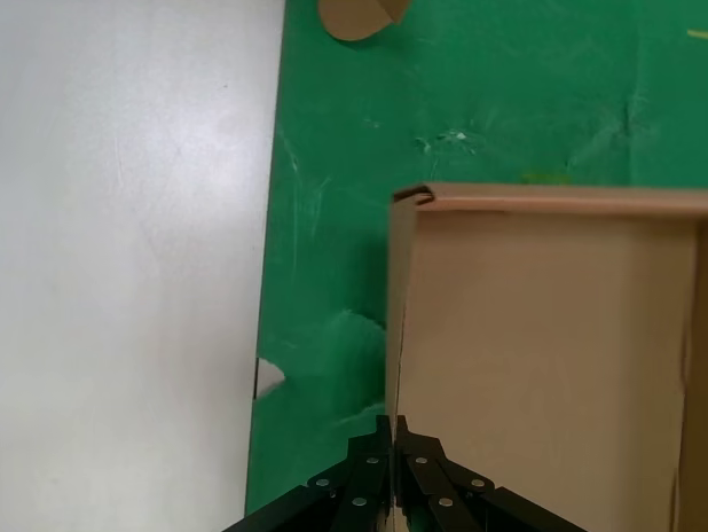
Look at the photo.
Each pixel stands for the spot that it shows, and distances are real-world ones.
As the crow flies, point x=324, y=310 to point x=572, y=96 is 23.8 centimeters.
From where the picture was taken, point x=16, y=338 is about 24.4 centimeters away.
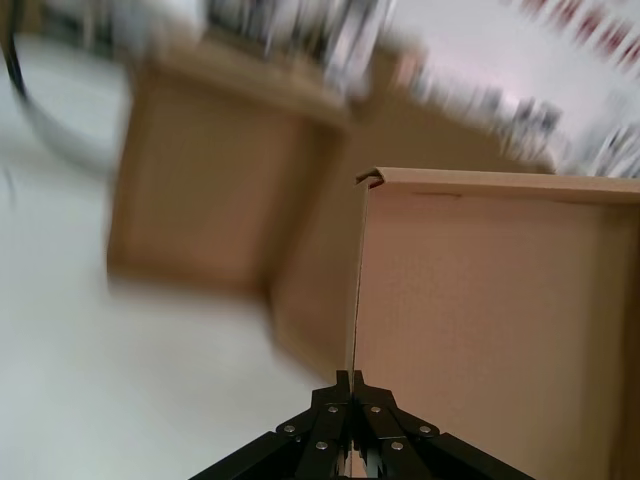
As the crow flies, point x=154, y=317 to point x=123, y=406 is 10.4 centimeters.
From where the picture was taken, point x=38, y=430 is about 29.1 centimeters away.
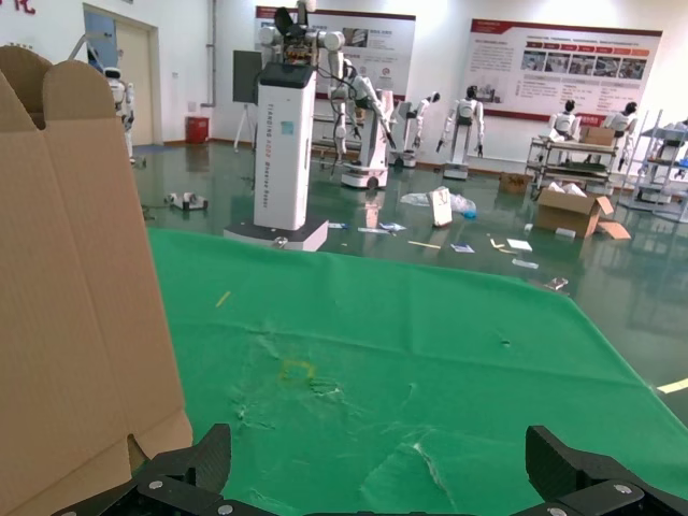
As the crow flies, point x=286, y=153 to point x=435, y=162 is 391.3 centimeters.
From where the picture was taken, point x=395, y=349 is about 52.4 centimeters away.
